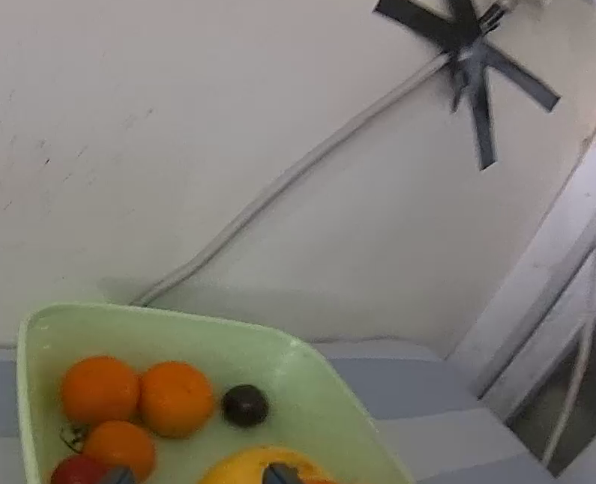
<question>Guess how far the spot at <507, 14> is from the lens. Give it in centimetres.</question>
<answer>Approx. 35.2 cm.</answer>
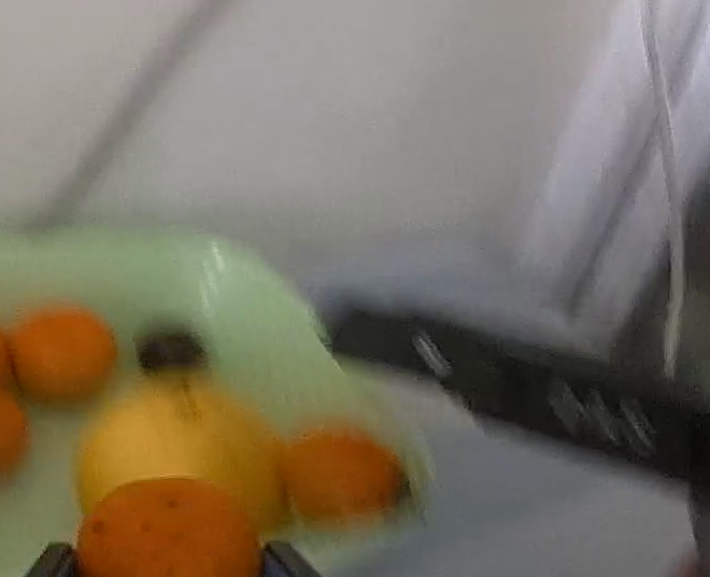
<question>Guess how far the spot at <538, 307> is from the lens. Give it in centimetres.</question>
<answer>Approx. 49.9 cm.</answer>
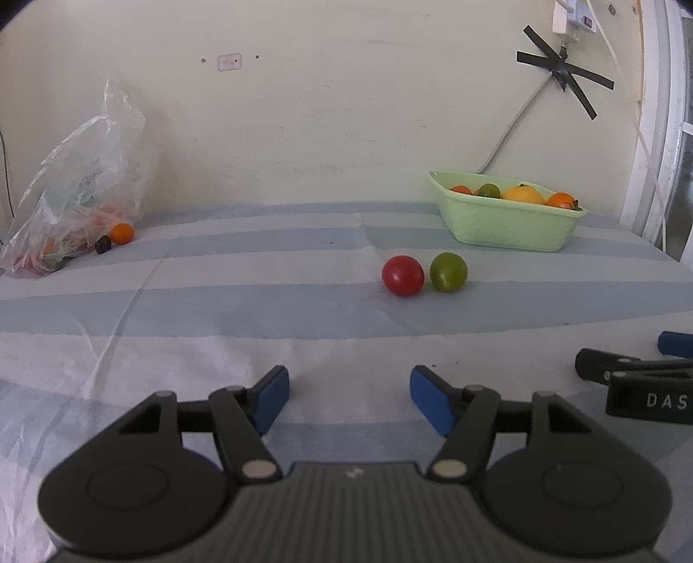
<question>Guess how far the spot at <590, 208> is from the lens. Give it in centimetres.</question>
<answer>Approx. 48.9 cm.</answer>
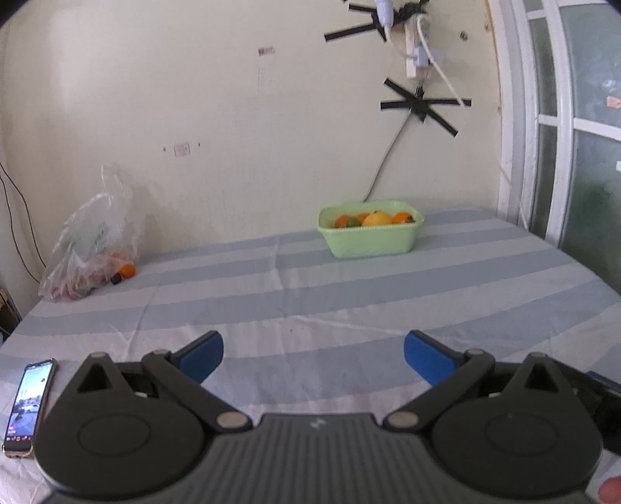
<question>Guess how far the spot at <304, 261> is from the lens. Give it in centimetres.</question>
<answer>Approx. 46.3 cm.</answer>
